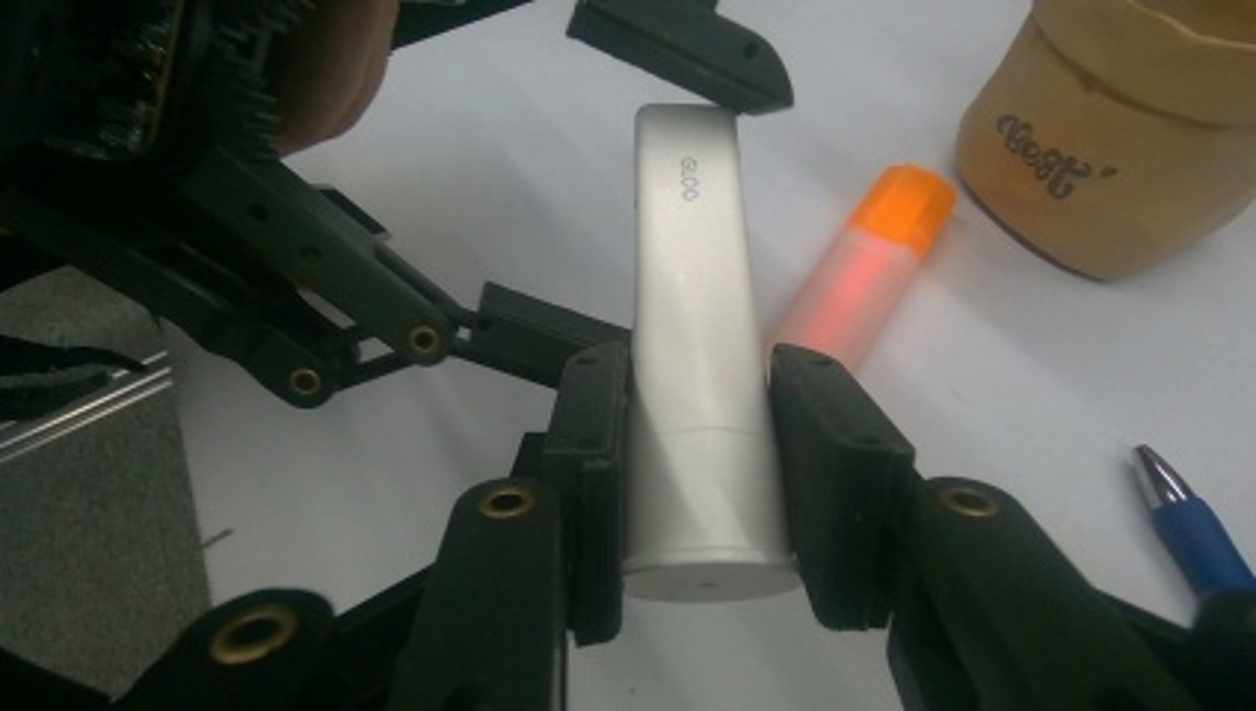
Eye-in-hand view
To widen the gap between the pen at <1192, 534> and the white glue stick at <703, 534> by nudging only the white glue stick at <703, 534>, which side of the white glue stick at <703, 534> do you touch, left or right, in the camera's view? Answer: right
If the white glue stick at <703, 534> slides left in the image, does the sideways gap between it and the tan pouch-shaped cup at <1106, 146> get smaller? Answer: no
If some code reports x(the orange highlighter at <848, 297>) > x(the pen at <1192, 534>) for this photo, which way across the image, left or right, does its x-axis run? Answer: left
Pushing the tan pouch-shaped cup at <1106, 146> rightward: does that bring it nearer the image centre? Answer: no
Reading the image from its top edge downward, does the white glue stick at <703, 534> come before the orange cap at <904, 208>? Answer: no
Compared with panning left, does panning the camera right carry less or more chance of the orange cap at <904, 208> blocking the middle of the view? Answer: more
